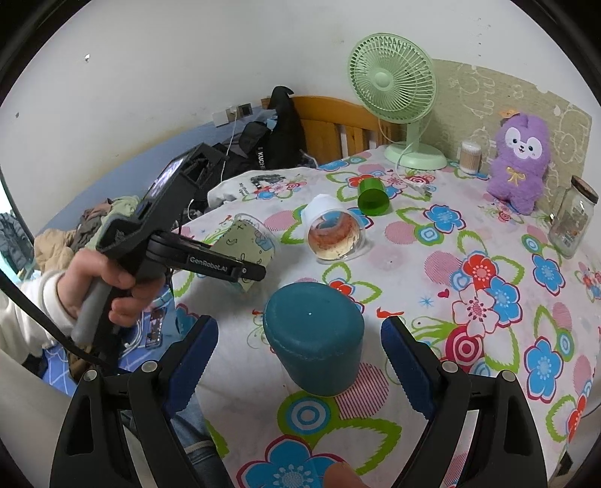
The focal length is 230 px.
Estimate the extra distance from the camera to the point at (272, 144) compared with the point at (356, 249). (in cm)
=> 65.2
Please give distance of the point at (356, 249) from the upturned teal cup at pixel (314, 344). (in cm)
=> 21.7
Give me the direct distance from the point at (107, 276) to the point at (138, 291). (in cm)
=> 3.7
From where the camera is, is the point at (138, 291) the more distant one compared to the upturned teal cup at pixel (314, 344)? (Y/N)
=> Y
